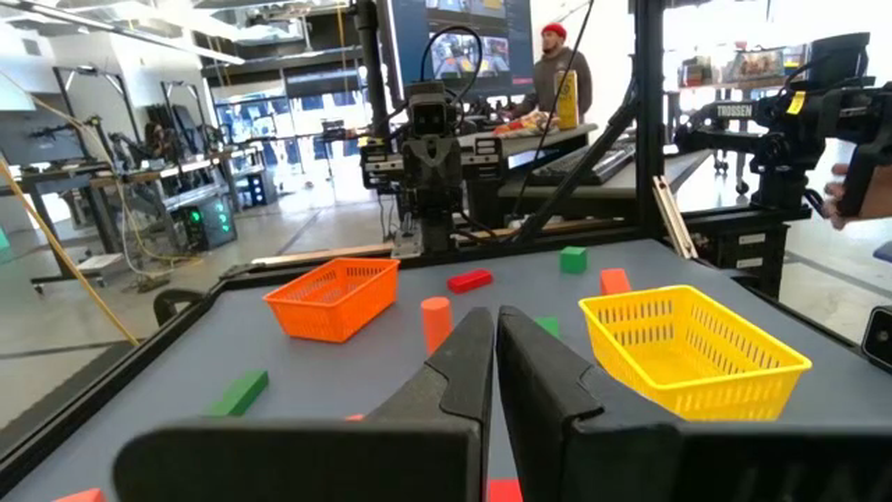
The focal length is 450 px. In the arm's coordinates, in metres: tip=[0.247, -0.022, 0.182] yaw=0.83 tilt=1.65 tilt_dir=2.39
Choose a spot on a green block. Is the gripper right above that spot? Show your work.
Green block: pixel (240, 396)
Where the gripper would land: below the image
Error right in the image ≈ -0.232 m
Error up in the image ≈ 0.273 m
Image right, in the arm's axes = (cos(yaw), sin(yaw)) = (cos(0.83), sin(0.83)) = (0.675, 0.738)
Image up, in the arm's axes = (-sin(yaw), cos(yaw)) = (-0.738, 0.675)
Move = error right * image right + error up * image up = -0.232 * (0.675, 0.738) + 0.273 * (-0.738, 0.675) = (-0.358, 0.013) m
Target = tip + move = (0.247, -0.022) + (-0.358, 0.013) = (-0.111, -0.009) m
Length of the move = sqrt((-0.358)^2 + 0.013^2) = 0.358 m
Lined up (within 0.02 m)? 0.358 >= 0.02, so no
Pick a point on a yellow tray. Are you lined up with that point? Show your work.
Yellow tray: pixel (676, 346)
Where the gripper would land: below the image
Error right in the image ≈ 0.187 m
Error up in the image ≈ 0.295 m
Image right, in the arm's axes = (cos(yaw), sin(yaw)) = (cos(0.83), sin(0.83)) = (0.675, 0.738)
Image up, in the arm's axes = (-sin(yaw), cos(yaw)) = (-0.738, 0.675)
Move = error right * image right + error up * image up = 0.187 * (0.675, 0.738) + 0.295 * (-0.738, 0.675) = (-0.091, 0.337) m
Target = tip + move = (0.247, -0.022) + (-0.091, 0.337) = (0.156, 0.315) m
Length of the move = sqrt((-0.091)^2 + 0.337^2) = 0.349 m
Lined up (within 0.02 m)? 0.349 >= 0.02, so no
